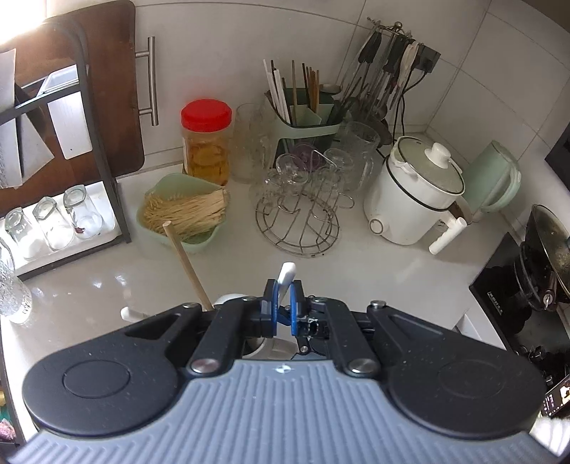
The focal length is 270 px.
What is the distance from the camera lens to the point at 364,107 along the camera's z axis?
610mm

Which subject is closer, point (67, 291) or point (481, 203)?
point (67, 291)

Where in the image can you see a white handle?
(287, 277)

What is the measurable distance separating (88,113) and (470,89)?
1.177 m

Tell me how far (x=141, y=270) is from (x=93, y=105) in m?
0.270

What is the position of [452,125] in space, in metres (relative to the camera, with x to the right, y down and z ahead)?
(0.702, -0.411, 0.897)

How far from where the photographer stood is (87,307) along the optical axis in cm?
32.6

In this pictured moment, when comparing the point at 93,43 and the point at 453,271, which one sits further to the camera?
the point at 453,271

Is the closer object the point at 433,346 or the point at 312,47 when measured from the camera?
the point at 433,346

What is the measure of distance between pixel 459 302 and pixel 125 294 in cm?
67.3

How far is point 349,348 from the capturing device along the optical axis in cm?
6.7

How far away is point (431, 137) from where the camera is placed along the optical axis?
99.4cm

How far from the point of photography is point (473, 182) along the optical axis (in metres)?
0.659

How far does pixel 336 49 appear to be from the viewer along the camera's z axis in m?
0.509

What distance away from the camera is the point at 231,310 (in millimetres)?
92

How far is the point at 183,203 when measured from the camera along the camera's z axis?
1.336ft

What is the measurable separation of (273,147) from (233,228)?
172 millimetres

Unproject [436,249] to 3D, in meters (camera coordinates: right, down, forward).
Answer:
(0.342, 0.056, 0.531)
